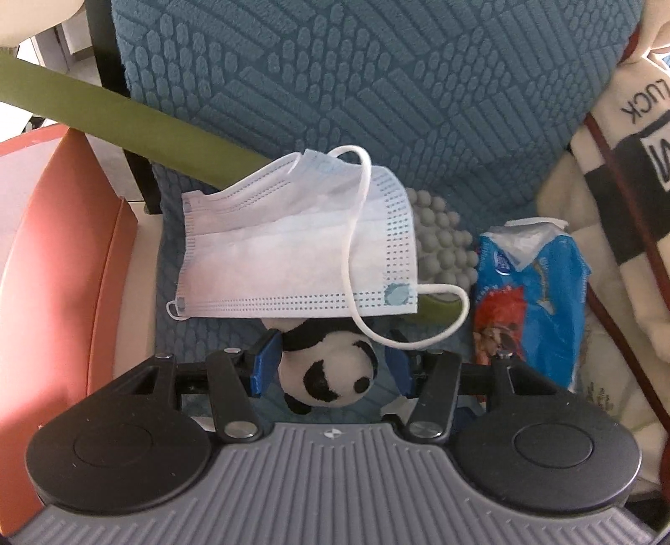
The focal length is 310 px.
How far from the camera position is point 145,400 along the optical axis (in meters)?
0.06

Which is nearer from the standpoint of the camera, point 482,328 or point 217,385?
point 217,385

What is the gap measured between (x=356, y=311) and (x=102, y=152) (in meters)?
0.20

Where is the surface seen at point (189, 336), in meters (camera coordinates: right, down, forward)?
(-0.103, 0.050, 0.202)

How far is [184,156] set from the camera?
0.15m

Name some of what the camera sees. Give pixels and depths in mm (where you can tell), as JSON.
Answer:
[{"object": "light blue face mask", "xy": [293, 260], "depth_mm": 142}, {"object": "orange box", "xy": [55, 260]}, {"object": "small panda plush", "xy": [331, 369], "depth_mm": 154}, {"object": "blue textured seat", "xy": [377, 105], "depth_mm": 189}]

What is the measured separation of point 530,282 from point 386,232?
0.494 ft

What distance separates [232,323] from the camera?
8.23 inches

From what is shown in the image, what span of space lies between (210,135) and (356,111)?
0.10 meters

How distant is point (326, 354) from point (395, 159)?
156 millimetres

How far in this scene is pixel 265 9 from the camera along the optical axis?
120 mm

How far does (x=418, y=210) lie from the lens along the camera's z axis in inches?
7.83

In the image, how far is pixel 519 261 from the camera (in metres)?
0.21

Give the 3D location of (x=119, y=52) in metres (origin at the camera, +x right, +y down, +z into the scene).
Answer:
(-0.127, -0.124, 0.118)

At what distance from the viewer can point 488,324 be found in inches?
8.22

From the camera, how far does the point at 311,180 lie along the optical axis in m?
0.13

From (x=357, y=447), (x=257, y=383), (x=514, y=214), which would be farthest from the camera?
(x=514, y=214)
